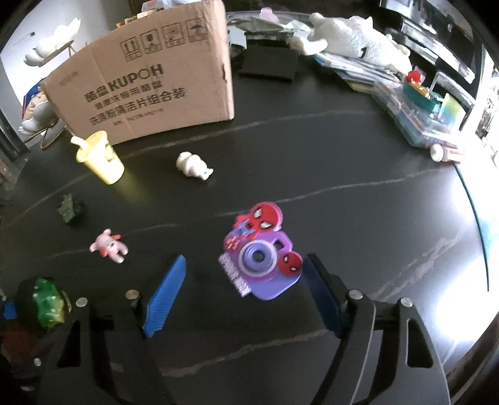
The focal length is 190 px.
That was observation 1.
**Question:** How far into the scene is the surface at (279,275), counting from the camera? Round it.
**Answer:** 12 centimetres

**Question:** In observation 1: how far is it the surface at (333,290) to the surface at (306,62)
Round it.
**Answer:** 44 centimetres

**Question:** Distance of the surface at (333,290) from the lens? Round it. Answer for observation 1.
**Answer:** 7 centimetres

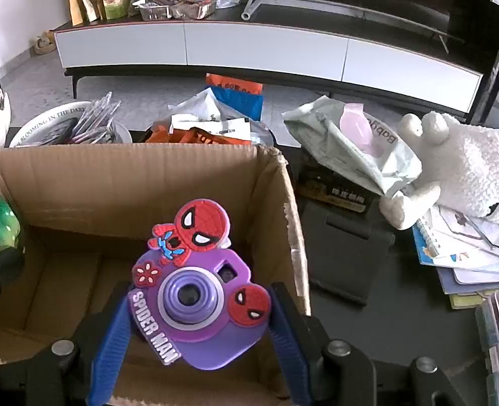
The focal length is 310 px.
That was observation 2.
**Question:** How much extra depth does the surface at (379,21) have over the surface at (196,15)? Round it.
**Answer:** 18 centimetres

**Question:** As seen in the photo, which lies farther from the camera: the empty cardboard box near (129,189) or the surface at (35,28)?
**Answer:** the surface at (35,28)

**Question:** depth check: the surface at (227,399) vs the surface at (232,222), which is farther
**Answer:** the surface at (232,222)

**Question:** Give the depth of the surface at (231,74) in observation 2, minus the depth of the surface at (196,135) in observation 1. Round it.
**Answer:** 100 centimetres

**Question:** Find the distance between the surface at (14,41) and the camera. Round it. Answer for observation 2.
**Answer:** 173 centimetres

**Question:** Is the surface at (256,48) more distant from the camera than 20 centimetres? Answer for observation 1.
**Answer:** yes

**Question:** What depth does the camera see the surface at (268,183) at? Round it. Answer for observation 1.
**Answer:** 17 centimetres

